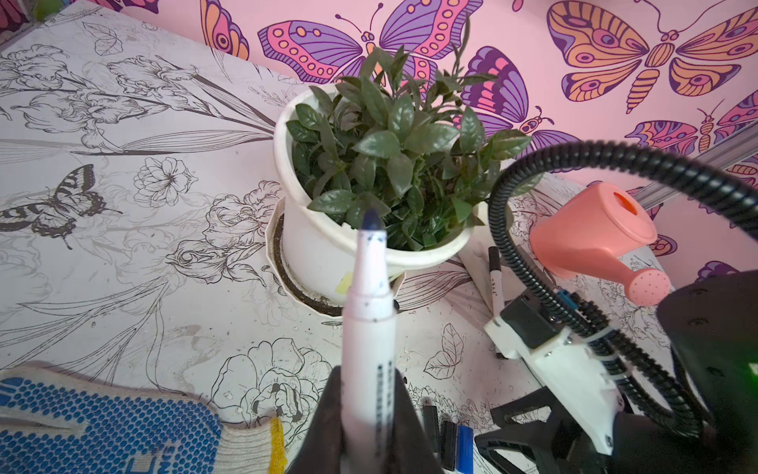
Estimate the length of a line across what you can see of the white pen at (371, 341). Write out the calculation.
Real size ≈ 1.2 cm
Edge pixels: (342, 341), (394, 342)
Size in pixels = √((394 - 342)² + (342 - 341)²) = 52 px
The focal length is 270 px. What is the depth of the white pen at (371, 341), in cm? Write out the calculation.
Depth = focal length × real size / size in pixels = 270 × 1.2 / 52 = 6.2 cm
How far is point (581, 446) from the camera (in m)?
0.163
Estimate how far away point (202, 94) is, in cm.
36.4
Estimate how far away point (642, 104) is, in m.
0.485
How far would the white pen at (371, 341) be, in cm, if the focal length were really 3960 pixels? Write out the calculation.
Depth = focal length × real size / size in pixels = 3960 × 1.2 / 52 = 91.4 cm
